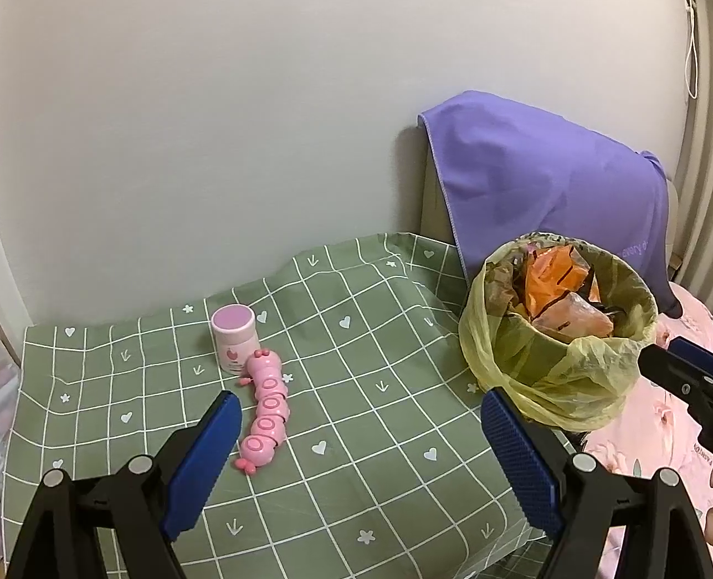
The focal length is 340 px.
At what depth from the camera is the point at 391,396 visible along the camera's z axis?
34.3cm

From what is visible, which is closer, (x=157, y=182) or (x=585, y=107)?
(x=157, y=182)

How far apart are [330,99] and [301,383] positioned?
12.75 inches

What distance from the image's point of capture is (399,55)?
1.179 feet

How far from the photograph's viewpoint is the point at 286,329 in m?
0.40

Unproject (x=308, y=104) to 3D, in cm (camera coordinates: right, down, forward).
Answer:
(-5.5, -21.4, 35.0)

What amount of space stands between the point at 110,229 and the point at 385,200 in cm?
35.8

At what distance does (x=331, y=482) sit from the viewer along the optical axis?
0.26 metres

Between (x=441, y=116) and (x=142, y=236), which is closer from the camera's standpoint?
(x=142, y=236)

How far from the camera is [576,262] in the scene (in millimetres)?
382

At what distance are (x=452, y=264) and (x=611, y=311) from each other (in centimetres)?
24.4

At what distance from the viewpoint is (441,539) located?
0.21 meters

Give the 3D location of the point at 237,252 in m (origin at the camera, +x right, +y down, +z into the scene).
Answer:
(-0.146, -0.047, 0.401)

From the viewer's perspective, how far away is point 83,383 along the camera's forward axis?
0.29 metres

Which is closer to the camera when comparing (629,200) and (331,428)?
(331,428)

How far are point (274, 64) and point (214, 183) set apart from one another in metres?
0.15

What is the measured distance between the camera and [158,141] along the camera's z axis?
290mm
